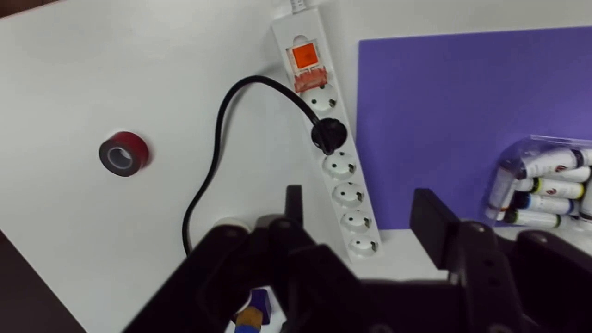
[INFO] Euclidean distance the red tape roll @ (124,154) to the long white power strip @ (299,31): 10.1 in.
[INFO] the red tape roll grasp width: 2.2 in.
[INFO] the long white power strip/the red tape roll farther from lens: The red tape roll.
[INFO] depth at the black plug: 14.3 in.
[INFO] real distance the black plug @ (329,131) to the purple sheet @ (461,93): 6.3 in.
